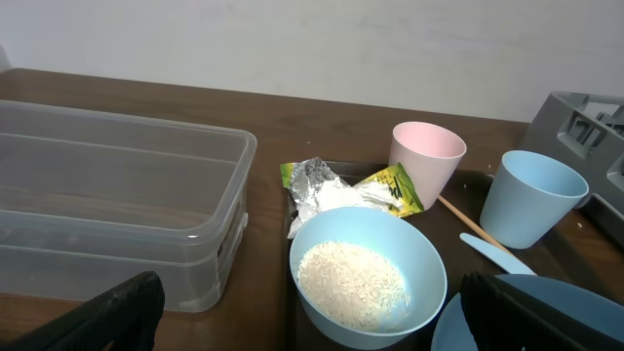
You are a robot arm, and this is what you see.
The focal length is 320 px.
Q1. How far is the pink cup located at 426,161 to the blue cup located at 531,196?
(1) 2.5 cm
(2) 4.9 cm
(3) 1.2 cm
(4) 9.7 cm
A1. 4

Q2. What's the spatial distance between the napkin located at 331,196 and the wrapper located at 390,188?
(1) 6.5 cm
(2) 10.2 cm
A2. 1

